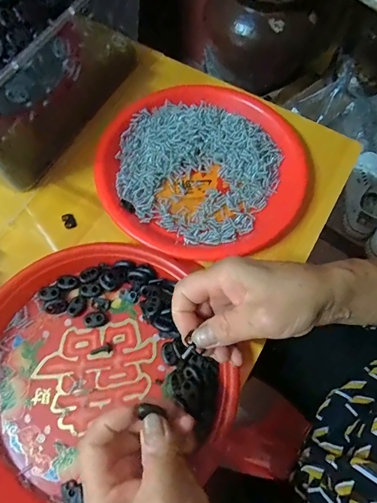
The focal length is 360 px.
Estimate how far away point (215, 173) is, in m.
0.39
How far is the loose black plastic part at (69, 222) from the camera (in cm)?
38.8
